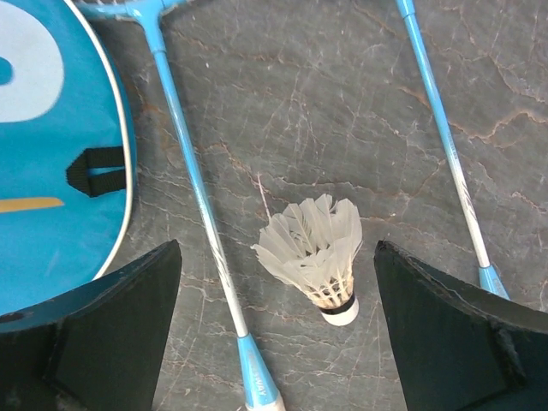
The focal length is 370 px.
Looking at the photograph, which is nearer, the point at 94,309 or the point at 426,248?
the point at 94,309

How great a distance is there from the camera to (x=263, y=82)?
241 millimetres

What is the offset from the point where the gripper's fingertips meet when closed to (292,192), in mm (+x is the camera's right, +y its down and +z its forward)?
(11, -26, 103)

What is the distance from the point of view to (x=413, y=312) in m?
0.105

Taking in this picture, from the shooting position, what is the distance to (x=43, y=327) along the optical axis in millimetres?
66

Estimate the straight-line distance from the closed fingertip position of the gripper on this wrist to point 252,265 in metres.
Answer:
0.109

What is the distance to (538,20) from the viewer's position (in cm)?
26.5

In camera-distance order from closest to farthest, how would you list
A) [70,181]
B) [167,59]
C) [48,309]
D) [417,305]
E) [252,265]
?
[48,309]
[417,305]
[70,181]
[167,59]
[252,265]

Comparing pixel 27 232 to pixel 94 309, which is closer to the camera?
pixel 94 309

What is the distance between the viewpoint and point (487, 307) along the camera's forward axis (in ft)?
0.261

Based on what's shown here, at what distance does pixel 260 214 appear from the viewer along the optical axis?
0.252 meters

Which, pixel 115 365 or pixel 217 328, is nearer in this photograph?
pixel 115 365

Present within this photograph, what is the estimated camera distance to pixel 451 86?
0.856 feet

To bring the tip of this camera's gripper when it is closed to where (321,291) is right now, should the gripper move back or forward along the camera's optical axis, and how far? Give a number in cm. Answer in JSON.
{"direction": "forward", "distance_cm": 7.8}

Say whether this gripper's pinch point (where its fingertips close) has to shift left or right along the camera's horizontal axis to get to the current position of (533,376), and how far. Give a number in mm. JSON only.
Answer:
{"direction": "right", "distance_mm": 39}

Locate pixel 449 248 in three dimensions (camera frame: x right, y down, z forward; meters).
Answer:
(0.133, 0.033, 0.276)

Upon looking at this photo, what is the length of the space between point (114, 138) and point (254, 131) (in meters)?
0.085

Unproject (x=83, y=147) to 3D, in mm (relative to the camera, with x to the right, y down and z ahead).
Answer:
(-105, -32, 205)

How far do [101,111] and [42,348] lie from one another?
0.550 feet

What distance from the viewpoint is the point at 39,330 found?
64mm

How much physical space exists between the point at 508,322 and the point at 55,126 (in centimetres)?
22.1

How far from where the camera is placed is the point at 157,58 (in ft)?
0.711

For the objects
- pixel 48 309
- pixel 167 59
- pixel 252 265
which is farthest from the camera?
pixel 252 265

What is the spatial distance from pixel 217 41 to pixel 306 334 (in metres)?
0.208

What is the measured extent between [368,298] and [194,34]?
215 millimetres

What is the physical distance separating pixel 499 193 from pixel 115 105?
0.896 ft

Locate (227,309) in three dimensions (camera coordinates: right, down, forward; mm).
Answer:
(-32, 72, 256)
